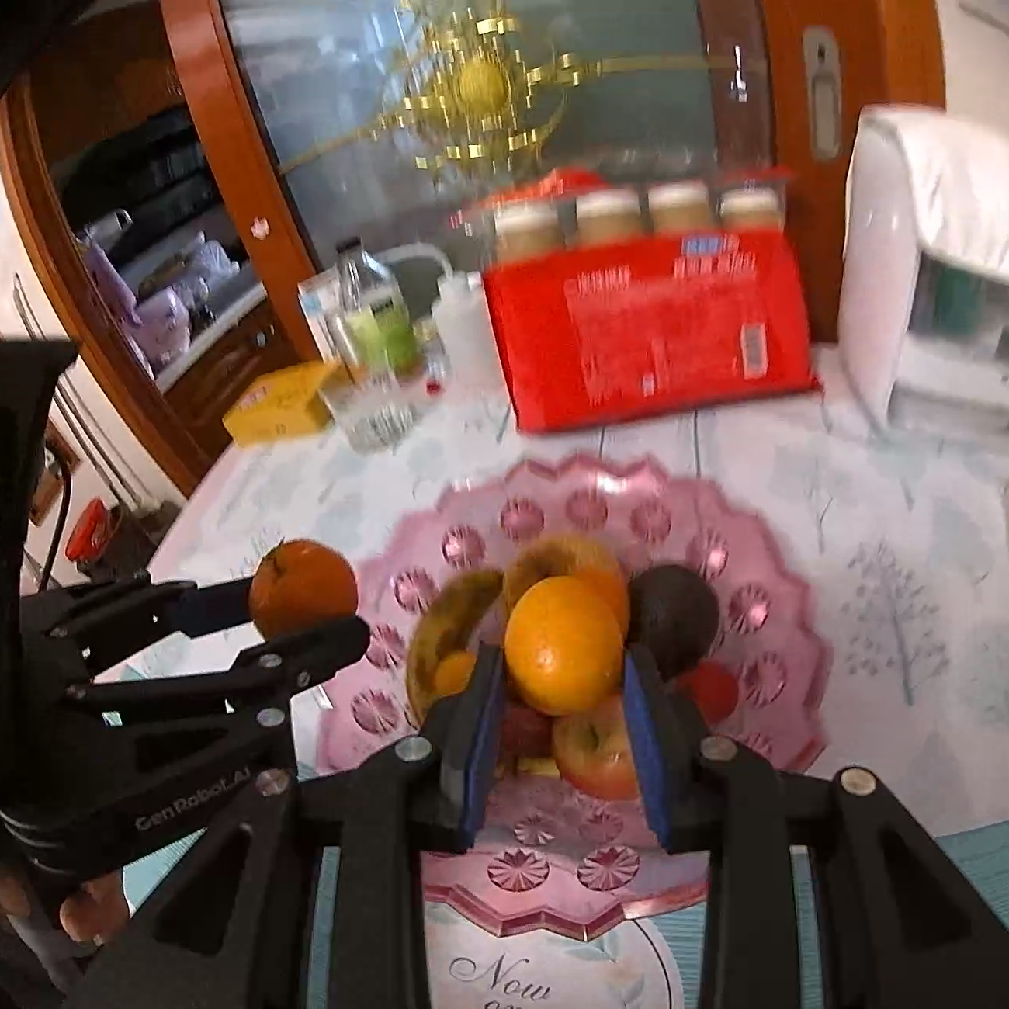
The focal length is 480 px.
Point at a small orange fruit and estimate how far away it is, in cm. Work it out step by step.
Position in the image: (563, 636)
Endpoints: (506, 657), (621, 632)
Span in the image = √((621 - 506)² + (657 - 632)²) = 118 px
True span ≈ 2.9 cm
Depth = focal length × true span / span in the image = 480 × 2.9 / 118 = 11.8 cm
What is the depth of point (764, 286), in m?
0.34
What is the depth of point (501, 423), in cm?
46.4
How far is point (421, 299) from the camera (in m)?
0.52
